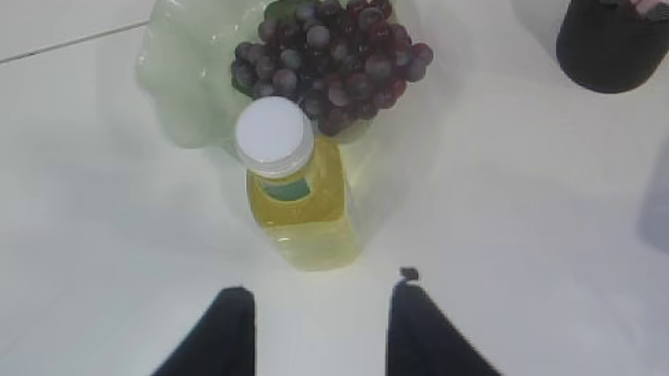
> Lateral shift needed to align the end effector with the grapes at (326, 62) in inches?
right: 0.4
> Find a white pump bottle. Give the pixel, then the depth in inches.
Not visible.
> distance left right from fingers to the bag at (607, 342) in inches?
Not visible.
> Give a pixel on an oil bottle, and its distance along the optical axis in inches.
(295, 192), 15.3in
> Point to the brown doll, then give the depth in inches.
Not in the image.
